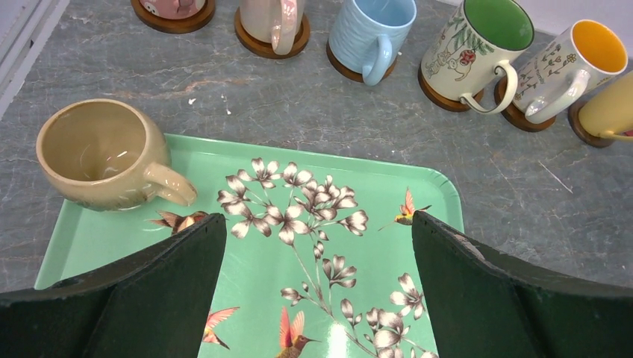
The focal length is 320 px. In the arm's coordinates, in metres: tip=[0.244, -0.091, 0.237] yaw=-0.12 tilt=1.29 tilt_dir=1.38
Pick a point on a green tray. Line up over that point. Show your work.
Green tray: pixel (262, 272)
Going straight down, the gripper lands at: (274, 274)
Offset right in the picture ≈ -0.013 m
Offset up in the picture ≈ 0.001 m
Picture right, in the arm's axes = (cos(yaw), sin(yaw)) = (cos(-0.12), sin(-0.12)) = (0.993, -0.120)
Picture up, in the arm's axes = (-sin(yaw), cos(yaw)) = (0.120, 0.993)
Move = offset right × picture right + offset up × picture up = -0.013 × (0.993, -0.120) + 0.001 × (0.120, 0.993) = (-0.013, 0.003) m
New position = tip + move = (0.244, -0.091) + (-0.013, 0.003) = (0.231, -0.088) m
Distance to move = √((-0.013)² + 0.003²) = 0.013 m
Lined up already (within 0.02 m)? 0.013 < 0.02, so yes
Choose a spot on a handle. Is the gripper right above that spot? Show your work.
Handle: pixel (375, 70)
Going straight down, the gripper lands at: (274, 274)
Offset right in the picture ≈ 0.109 m
Offset up in the picture ≈ 0.243 m
Picture right, in the arm's axes = (cos(yaw), sin(yaw)) = (cos(-0.12), sin(-0.12)) = (0.993, -0.120)
Picture up, in the arm's axes = (-sin(yaw), cos(yaw)) = (0.120, 0.993)
Move = offset right × picture right + offset up × picture up = 0.109 × (0.993, -0.120) + 0.243 × (0.120, 0.993) = (0.137, 0.228) m
New position = tip + move = (0.244, -0.091) + (0.137, 0.228) = (0.381, 0.137) m
Distance to move = √(0.137² + 0.228²) = 0.266 m
Lined up (within 0.02 m)? 0.266 ≥ 0.02, so no
